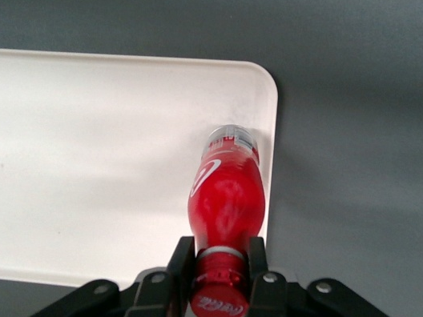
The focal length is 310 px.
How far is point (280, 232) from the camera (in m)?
0.344
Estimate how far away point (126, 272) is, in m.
0.363
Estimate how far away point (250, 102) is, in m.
0.319
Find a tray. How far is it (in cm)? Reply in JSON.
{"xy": [97, 164], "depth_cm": 34.4}
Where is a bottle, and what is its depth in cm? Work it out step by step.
Location: (225, 196)
Edge pixels: (190, 225), (261, 225)
Span in the image = 261 - 190 = 71 px
Real span ≈ 4.1 cm
Distance from the camera = focal length × real span / span in the image = 310 × 4.1 / 71 = 17.9 cm
